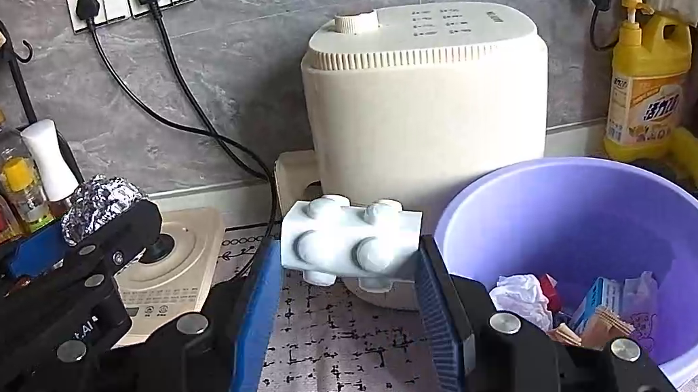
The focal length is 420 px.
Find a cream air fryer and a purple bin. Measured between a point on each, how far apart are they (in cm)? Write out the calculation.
Cream air fryer: pixel (426, 97), depth ≈ 27.6 cm
Purple bin: pixel (576, 219), depth ≈ 28.8 cm
Offset in the image plane ≈ 15.7 cm
Depth offset = 28.8 − 27.6 = 1.2 cm
Straight-line distance = √(offset in the image plane² + depth offset²) = √(15.7² + 1.2²) = 15.7 cm
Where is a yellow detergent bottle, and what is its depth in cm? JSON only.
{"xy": [652, 57], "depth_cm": 44.1}
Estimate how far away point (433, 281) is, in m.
0.095
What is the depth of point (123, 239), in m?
0.136
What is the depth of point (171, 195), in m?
0.555
